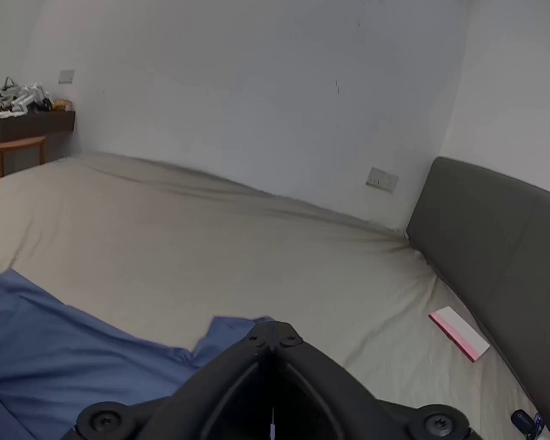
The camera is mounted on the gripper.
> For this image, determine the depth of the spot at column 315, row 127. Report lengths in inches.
Around 45.5 inches.
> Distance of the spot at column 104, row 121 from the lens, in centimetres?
Around 118.5 centimetres.
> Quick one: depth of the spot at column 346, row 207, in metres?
Around 1.295 metres.
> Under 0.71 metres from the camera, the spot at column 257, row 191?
No.
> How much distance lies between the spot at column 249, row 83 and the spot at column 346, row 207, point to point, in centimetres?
Around 83.6 centimetres.
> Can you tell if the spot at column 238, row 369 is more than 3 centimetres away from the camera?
Yes.
